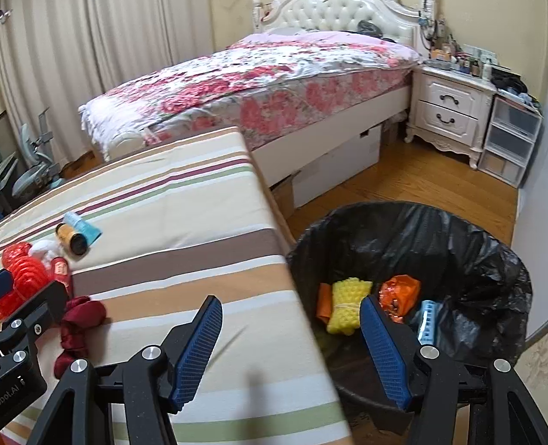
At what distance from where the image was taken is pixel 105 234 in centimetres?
24.0

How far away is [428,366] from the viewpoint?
61 millimetres

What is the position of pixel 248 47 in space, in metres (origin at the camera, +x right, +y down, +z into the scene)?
(-0.242, -1.490, 1.906)

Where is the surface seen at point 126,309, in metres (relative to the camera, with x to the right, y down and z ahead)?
(-0.111, 0.063, 0.168)

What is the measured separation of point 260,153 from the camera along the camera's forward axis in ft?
2.749

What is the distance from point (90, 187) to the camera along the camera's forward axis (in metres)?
0.335

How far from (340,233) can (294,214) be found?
85.2 centimetres

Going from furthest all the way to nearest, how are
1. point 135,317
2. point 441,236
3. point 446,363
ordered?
point 441,236 → point 135,317 → point 446,363

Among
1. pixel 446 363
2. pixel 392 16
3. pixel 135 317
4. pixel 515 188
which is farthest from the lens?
pixel 392 16

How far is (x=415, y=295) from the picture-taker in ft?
0.878

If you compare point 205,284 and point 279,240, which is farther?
point 279,240

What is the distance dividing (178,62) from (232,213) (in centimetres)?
307.6

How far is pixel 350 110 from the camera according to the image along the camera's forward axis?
1.063 meters

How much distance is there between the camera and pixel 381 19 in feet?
4.746

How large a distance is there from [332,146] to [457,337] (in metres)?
0.976

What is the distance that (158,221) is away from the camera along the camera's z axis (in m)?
0.240

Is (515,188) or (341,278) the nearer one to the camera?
(341,278)

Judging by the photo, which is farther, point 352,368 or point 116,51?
point 116,51

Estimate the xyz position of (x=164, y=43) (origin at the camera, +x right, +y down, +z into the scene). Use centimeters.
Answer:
(-123.3, -196.1, 224.0)

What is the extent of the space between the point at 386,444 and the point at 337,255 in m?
0.541

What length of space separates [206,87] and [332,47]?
1.035m

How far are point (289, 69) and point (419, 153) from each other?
1107mm

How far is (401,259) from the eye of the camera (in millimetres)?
311
